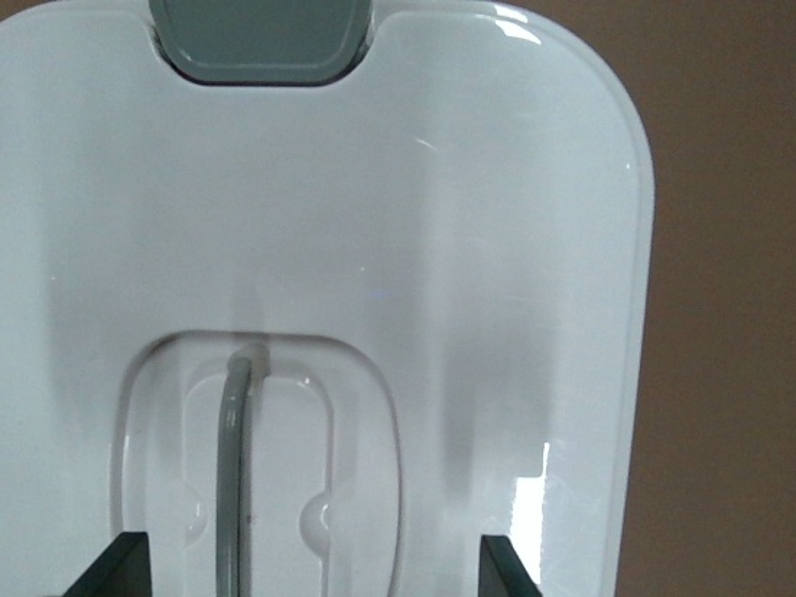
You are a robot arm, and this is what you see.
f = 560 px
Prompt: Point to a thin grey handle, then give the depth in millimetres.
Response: (233, 506), 177 mm

